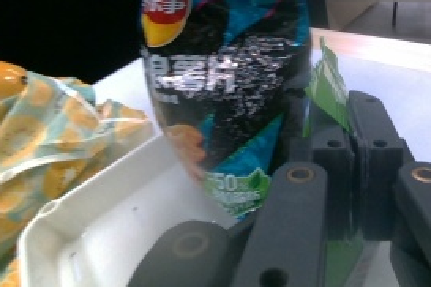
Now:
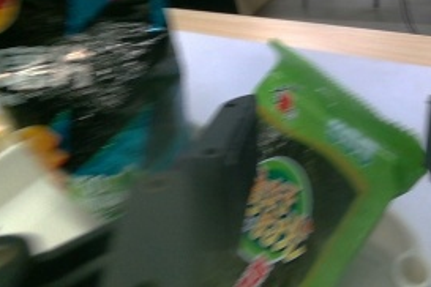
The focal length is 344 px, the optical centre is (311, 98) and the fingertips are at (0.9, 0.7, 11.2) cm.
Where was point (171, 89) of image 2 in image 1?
[303, 100]
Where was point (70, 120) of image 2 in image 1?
[214, 121]
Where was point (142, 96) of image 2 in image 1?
[278, 105]
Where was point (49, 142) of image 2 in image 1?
[196, 139]
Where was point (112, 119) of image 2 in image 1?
[250, 123]
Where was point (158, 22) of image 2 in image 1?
[302, 38]
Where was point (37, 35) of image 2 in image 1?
[197, 45]
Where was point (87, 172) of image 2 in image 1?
[224, 169]
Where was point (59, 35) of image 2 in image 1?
[215, 46]
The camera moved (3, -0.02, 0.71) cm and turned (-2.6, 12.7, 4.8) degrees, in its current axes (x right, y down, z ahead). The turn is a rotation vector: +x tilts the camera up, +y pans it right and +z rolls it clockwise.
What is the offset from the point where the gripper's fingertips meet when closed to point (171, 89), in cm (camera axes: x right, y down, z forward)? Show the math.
In image 1: (303, 100)
Lens distortion: small
Corrected for the turn = (303, 100) rotated by (2.6, -12.7, -4.8) degrees = (225, 88)
Disparity in x = 225 − 171 = 54 px
Pixels from centre = 225 − 311 = -86 px
Depth = (focal length × move right − pixels from centre × move ahead) / disparity = (344 × 3 − (-86) × 0.71) / 54 = (1032 − (-61.06)) / 54 = 1093.06 / 54 = 20.2 cm
Right of the camera = (x − centre x) × depth / focal length = (171 − 311) × 20.2 / 344 = -8.2 cm
Down from the camera = (y − centre y) × depth / focal length = (89 − 98) × 20.2 / 344 = -0.5 cm
Offset = (right, down, depth) − fingertips = (-8.2, -0.5, 20.2) − (0.9, 0.7, 11.2) = (-9.1, -1.2, 9.0) cm
Between the fingers? no
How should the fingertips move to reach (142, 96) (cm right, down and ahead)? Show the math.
In image 1: (278, 105)
Lens distortion: small
Corrected for the turn = (278, 105) rotated by (2.6, -12.7, -4.8) degrees = (198, 95)
Disparity in x = 198 − 142 = 56 px
Pixels from centre = 198 − 311 = -113 px
Depth = (focal length × move right − pixels from centre × move ahead) / disparity = (344 × 3 − (-113) × 0.71) / 56 = (1032 − (-80.23)) / 56 = 1112.23 / 56 = 19.9 cm
Right of the camera = (x − centre x) × depth / focal length = (142 − 311) × 19.9 / 344 = -9.8 cm
Down from the camera = (y − centre y) × depth / focal length = (96 − 98) × 19.9 / 344 = -0.1 cm
Offset = (right, down, depth) − fingertips = (-9.8, -0.1, 19.9) − (0.9, 0.7, 11.2) = (-10.7, -0.8, 8.7) cm
Between the fingers? no
